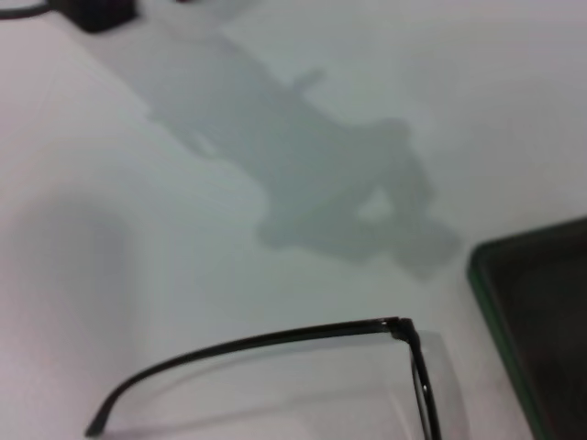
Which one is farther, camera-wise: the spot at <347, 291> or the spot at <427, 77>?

It would be the spot at <427, 77>.

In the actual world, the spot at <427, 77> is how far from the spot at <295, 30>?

Approximately 83 millimetres.

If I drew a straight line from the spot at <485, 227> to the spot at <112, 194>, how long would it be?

Around 187 millimetres, point to point.

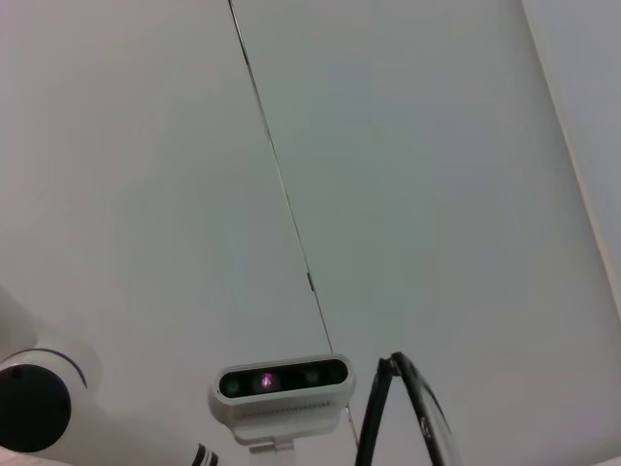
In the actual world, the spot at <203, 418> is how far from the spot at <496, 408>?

Approximately 401 millimetres.

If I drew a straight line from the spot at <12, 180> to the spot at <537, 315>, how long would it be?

Around 742 millimetres, point to point.

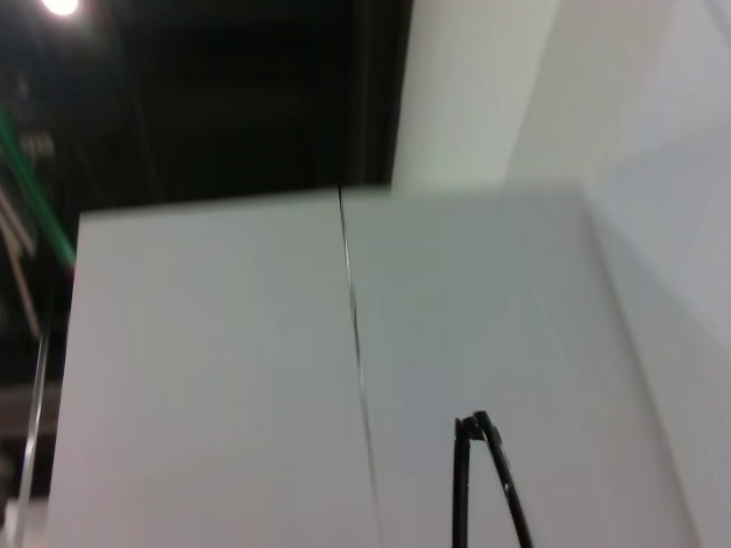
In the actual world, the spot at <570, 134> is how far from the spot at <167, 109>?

Approximately 2890 millimetres.

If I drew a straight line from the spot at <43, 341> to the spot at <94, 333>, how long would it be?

Around 3694 millimetres, point to point.

